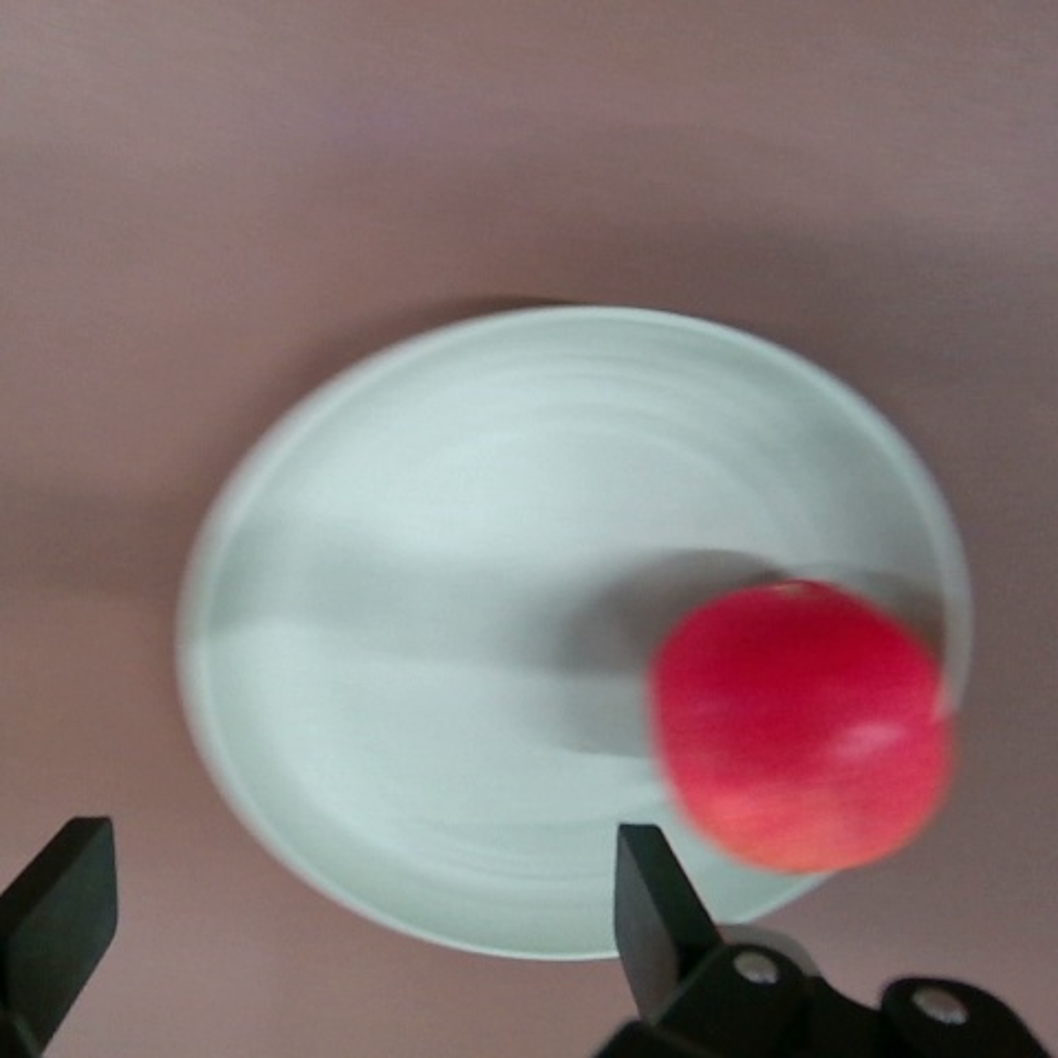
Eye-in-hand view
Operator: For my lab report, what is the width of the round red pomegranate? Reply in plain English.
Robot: About 0.071 metres across.
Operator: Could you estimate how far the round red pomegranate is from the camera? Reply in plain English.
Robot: 0.204 metres from the camera.
